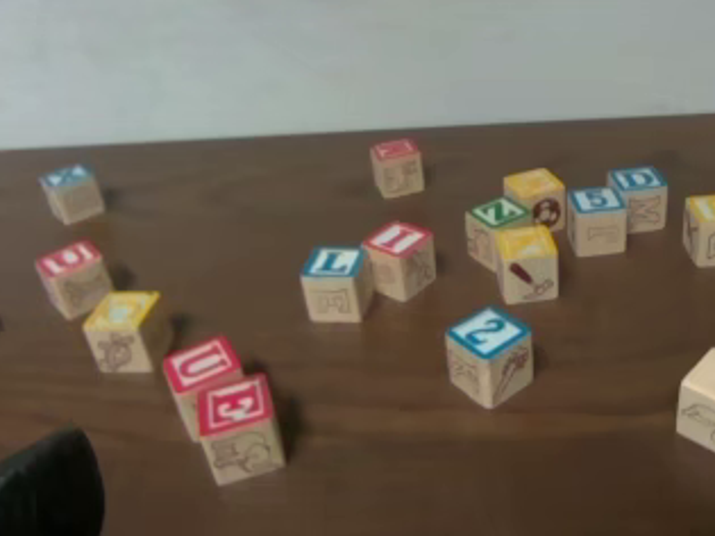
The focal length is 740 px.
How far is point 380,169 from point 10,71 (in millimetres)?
355

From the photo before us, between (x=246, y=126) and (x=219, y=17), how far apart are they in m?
0.094

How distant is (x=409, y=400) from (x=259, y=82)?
1.192 ft

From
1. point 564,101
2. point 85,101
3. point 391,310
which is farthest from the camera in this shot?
point 85,101

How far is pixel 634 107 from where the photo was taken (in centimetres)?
58.0

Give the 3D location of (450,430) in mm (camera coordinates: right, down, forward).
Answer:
(43, 72, 333)

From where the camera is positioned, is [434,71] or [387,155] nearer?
[387,155]

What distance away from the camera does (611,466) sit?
0.982ft

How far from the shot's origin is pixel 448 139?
593 mm

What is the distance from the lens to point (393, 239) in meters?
0.416

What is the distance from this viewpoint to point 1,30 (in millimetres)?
639

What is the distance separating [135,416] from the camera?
37.7cm

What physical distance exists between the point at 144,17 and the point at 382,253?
0.334 m

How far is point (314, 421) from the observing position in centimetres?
35.2

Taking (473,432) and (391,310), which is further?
(391,310)

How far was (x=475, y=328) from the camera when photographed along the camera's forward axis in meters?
0.340

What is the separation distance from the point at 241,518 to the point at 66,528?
0.234 metres

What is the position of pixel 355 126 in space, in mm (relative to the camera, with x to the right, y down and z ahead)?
(1, -122, 632)

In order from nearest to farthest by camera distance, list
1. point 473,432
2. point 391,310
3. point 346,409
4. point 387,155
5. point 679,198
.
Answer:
point 473,432, point 346,409, point 391,310, point 679,198, point 387,155

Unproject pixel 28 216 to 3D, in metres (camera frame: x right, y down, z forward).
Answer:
(-0.238, -0.039, 0.580)

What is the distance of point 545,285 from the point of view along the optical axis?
0.392m

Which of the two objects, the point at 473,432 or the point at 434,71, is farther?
the point at 434,71

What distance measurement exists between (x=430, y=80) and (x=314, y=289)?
0.268 m
